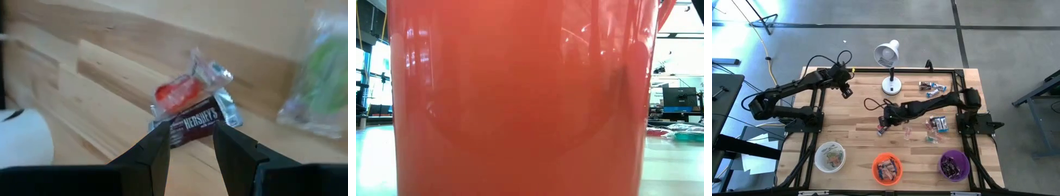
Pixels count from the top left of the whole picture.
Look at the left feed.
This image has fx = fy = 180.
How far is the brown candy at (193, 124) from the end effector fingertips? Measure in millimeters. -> About 37 millimetres
